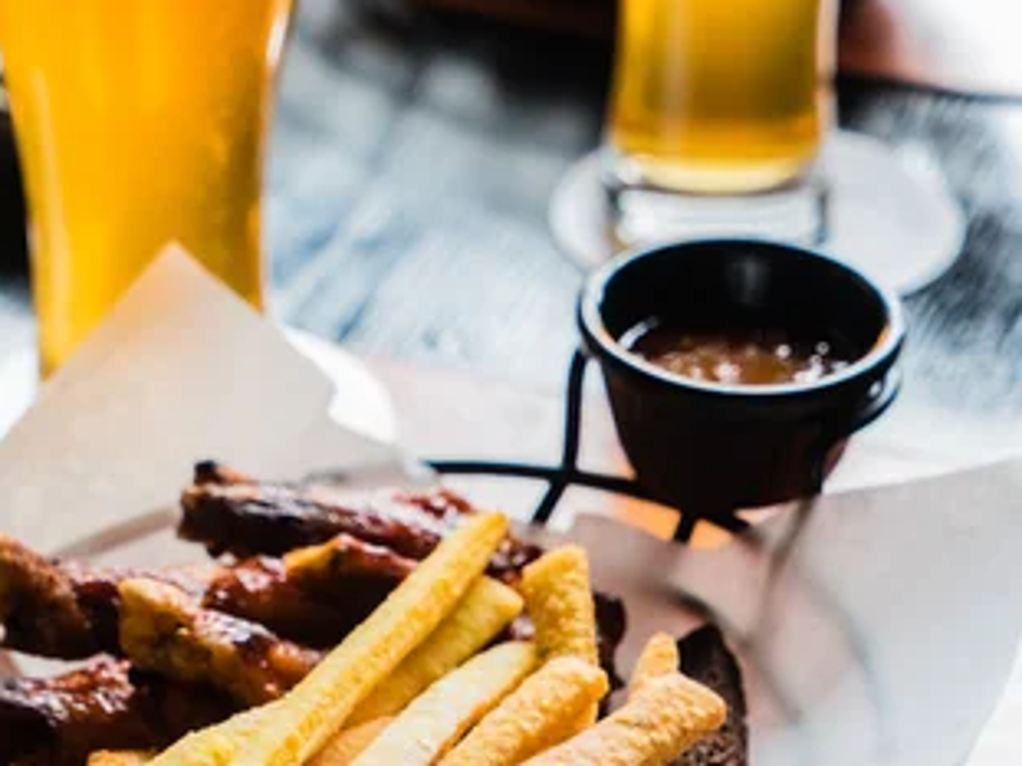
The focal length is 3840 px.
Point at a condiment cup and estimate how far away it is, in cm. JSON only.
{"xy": [727, 419], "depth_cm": 76.7}
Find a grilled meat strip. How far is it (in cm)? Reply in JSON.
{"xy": [231, 590], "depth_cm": 73.9}
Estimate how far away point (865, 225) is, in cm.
97.2
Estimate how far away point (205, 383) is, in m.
0.83
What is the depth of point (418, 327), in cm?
95.5
